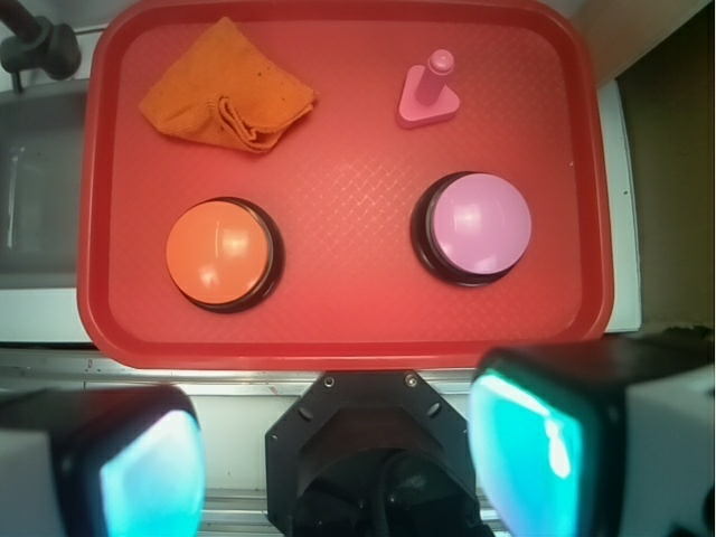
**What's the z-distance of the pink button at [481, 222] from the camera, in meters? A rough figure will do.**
0.25

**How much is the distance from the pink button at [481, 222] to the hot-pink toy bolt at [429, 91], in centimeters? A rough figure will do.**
10

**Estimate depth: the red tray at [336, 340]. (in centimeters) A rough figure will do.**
28

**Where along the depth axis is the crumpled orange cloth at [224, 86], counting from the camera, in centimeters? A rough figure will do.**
28

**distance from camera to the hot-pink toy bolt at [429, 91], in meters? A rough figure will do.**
0.26

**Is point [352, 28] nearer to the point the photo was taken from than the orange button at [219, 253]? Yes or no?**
no

